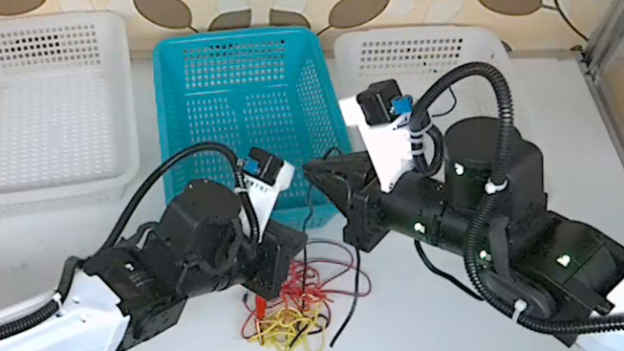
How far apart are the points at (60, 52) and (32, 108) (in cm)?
10.4
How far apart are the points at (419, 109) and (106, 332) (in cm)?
30.9
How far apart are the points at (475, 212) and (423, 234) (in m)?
0.076
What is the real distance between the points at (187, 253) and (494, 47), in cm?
71.0
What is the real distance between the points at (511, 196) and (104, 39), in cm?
77.8
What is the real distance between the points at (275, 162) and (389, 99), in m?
0.161
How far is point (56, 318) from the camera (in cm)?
54.0
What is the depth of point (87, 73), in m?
1.187
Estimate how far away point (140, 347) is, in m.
0.624
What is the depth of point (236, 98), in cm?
116.1
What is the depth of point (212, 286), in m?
0.684
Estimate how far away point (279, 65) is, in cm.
115.0
